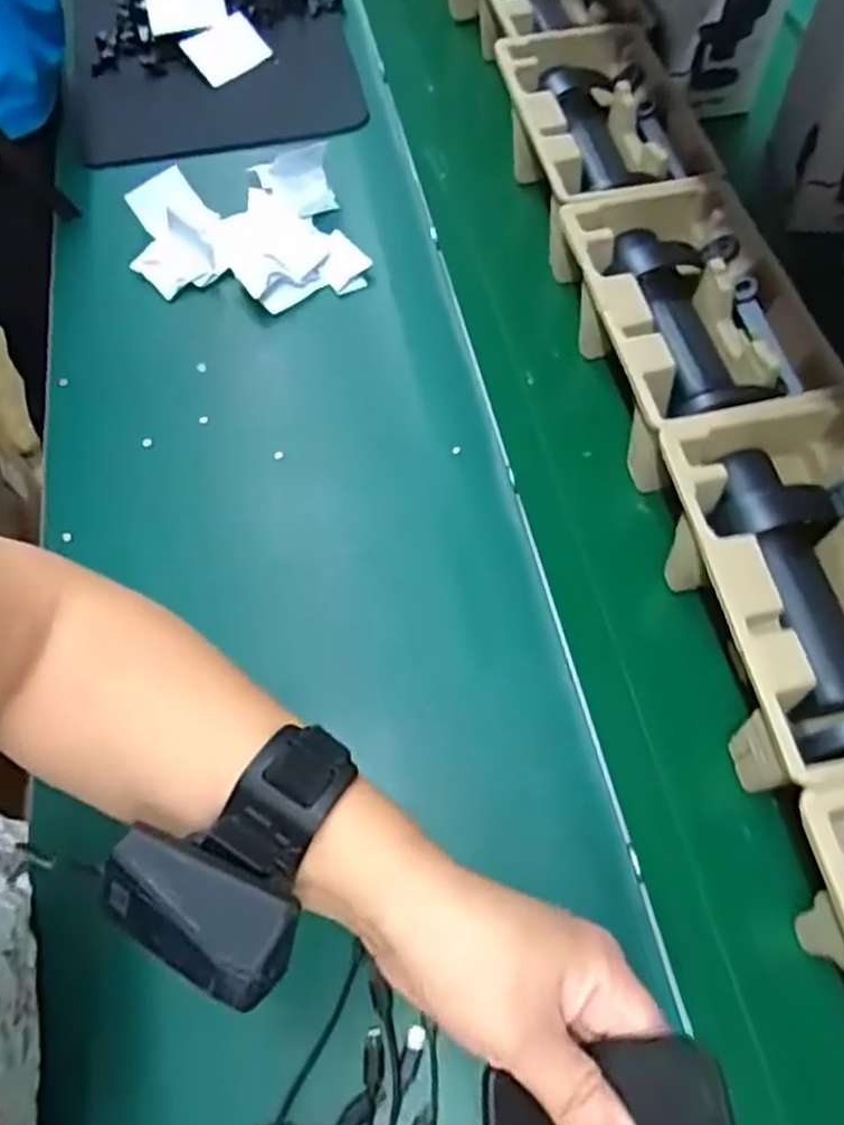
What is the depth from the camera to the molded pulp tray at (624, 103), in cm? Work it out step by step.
Opposite edges: (514, 173), (709, 140)
Actual size across the line of sight ≈ 18.5 cm
Apparent size = √((709 − 514)² + (173 − 140)²) = 198 px
Focal length ≈ 790 px
Depth = focal length × actual size / apparent size = 790 × 18.5 / 198 = 73.8 cm
